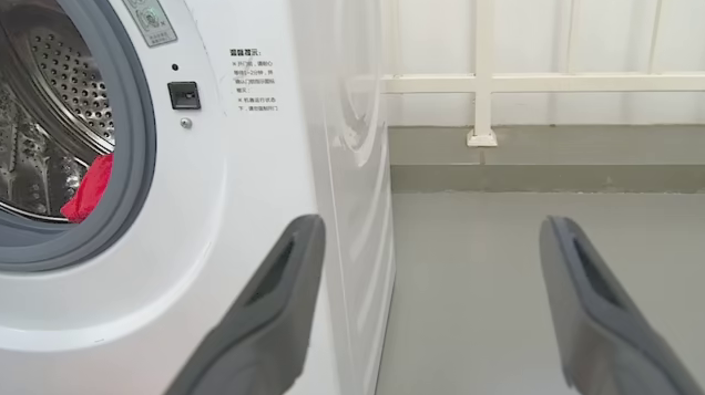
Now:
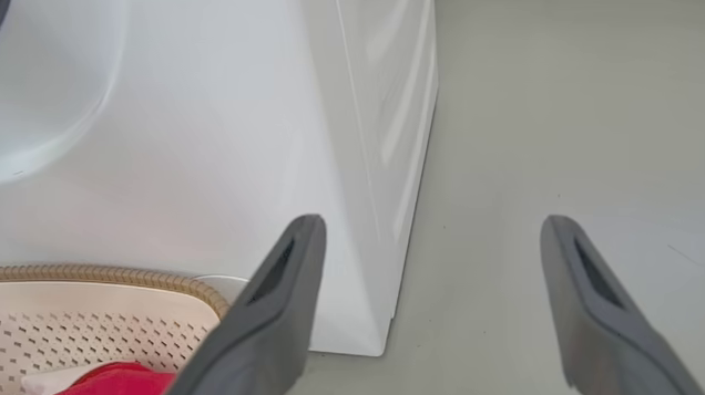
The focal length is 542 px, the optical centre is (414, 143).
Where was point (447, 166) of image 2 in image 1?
[403, 340]
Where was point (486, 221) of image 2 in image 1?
[434, 384]
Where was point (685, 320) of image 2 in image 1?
out of view
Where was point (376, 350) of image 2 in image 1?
out of view
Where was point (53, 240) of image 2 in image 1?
[106, 394]
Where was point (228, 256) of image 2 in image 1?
out of view
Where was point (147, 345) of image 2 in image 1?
out of view
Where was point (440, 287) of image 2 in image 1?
out of view
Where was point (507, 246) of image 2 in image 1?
out of view
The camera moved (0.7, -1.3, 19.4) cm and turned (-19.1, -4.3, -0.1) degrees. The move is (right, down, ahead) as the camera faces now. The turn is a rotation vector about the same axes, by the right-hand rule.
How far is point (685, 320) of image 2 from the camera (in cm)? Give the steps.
Same point in image 1: out of view, so can't triangulate
Estimated depth ≈ 45.5 cm
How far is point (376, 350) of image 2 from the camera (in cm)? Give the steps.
Same point in image 1: out of view, so can't triangulate
Estimated depth ≈ 42.9 cm
